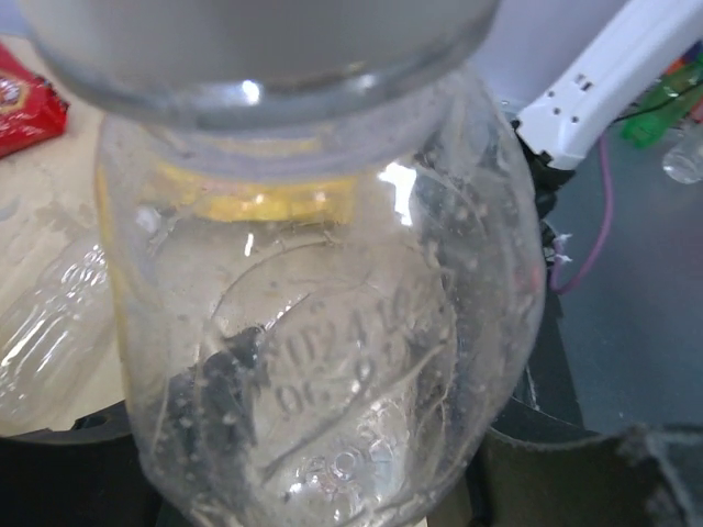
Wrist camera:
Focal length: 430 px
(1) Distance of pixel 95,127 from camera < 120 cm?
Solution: yes
